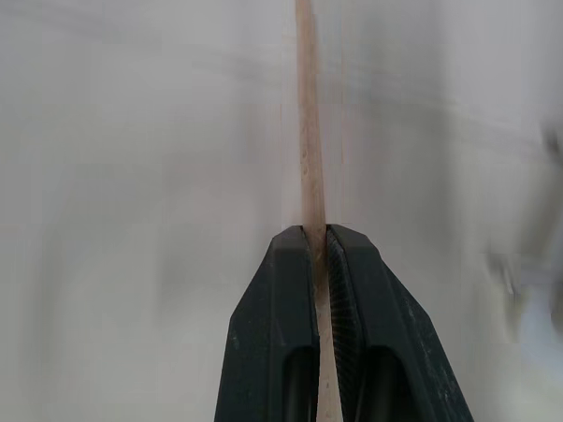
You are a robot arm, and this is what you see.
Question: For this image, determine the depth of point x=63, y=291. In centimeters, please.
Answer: 10.5 cm

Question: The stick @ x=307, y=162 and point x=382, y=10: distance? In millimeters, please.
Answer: 67 mm

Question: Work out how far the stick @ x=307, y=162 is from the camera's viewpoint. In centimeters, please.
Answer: 11.7 cm

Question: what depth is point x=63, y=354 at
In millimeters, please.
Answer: 101 mm

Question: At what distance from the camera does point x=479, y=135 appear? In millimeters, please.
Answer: 132 mm

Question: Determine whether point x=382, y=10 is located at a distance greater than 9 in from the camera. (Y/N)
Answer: N

